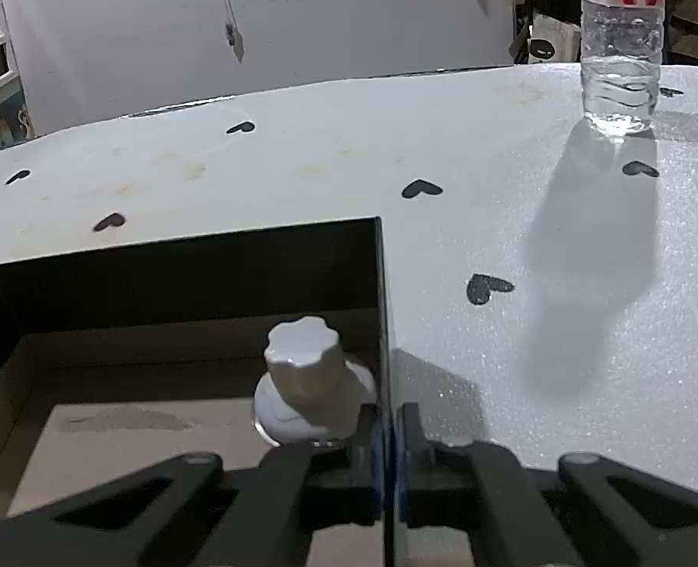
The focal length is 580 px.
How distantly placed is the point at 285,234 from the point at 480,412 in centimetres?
10.4

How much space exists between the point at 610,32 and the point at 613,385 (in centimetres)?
28.8

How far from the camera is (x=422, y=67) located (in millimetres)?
1114

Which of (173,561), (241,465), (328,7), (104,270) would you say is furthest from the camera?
(328,7)

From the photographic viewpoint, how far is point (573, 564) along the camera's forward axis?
0.182 feet

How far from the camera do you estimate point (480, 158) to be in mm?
401

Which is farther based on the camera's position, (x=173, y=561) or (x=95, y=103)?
(x=95, y=103)

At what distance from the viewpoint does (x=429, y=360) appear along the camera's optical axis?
0.817 ft

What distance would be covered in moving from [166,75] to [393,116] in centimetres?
84.0

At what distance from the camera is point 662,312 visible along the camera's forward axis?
24.8 cm

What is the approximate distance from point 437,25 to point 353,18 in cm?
17.0

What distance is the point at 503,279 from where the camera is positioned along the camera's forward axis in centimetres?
28.8

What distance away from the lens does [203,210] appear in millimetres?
397

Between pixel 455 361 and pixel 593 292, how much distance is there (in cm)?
8.3

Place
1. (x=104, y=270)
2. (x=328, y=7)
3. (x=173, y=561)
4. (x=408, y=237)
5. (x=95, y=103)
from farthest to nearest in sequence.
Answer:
(x=95, y=103) > (x=328, y=7) > (x=408, y=237) > (x=104, y=270) > (x=173, y=561)

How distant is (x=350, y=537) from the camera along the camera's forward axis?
169 mm

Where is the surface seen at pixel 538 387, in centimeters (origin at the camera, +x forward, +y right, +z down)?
(22.6, 7.8, 4.3)

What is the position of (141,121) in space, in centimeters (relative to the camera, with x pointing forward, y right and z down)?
(58.9, -23.1, -17.6)

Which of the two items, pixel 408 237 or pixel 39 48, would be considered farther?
pixel 39 48

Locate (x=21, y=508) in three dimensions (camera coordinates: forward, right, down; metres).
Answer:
(0.205, -0.143, 0.096)

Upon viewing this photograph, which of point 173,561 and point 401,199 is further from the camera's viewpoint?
point 401,199

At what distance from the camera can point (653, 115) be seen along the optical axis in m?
0.430

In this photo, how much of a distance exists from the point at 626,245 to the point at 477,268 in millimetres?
87
